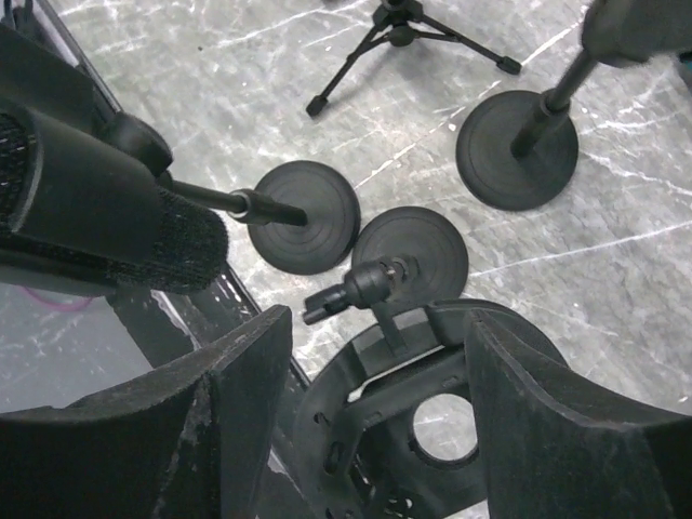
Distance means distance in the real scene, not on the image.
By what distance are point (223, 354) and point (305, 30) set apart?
0.43 metres

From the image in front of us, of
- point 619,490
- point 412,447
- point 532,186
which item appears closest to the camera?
point 619,490

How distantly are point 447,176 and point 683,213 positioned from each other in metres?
0.22

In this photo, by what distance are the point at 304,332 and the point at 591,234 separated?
288 millimetres

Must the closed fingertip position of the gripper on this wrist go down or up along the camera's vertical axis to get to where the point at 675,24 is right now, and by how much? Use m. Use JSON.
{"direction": "up", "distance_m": 0.085}

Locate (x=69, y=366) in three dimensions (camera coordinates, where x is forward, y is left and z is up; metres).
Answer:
(0.515, 0.285, -0.111)

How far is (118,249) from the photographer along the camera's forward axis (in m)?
0.15

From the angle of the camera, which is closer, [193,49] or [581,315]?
[581,315]

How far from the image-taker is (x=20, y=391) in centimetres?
52.8

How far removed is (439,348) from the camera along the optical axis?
0.540 ft

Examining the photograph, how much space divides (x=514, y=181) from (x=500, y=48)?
128 millimetres

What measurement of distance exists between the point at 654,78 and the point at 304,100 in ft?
1.07

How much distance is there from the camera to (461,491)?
195mm

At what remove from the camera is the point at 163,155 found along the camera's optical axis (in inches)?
8.01

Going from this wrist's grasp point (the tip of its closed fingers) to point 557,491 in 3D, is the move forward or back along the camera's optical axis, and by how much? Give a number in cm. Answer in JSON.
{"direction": "back", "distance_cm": 9.0}

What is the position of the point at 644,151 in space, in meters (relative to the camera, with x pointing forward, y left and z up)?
(0.399, -0.272, 0.098)

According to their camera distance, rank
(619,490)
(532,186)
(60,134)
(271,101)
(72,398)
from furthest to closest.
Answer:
(72,398) > (271,101) > (532,186) > (60,134) > (619,490)

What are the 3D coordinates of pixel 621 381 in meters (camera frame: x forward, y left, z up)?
(0.408, -0.254, -0.113)

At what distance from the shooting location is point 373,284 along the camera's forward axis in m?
0.17

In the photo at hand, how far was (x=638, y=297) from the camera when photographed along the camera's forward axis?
15.88 inches

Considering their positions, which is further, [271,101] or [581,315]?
[271,101]

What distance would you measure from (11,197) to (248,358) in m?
0.07

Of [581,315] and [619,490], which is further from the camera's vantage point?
[581,315]

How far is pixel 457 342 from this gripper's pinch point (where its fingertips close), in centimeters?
3.4

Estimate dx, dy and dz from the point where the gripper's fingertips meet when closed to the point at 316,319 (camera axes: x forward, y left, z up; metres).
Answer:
(0.030, 0.020, -0.005)

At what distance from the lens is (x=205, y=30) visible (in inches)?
18.90

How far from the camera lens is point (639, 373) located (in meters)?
0.41
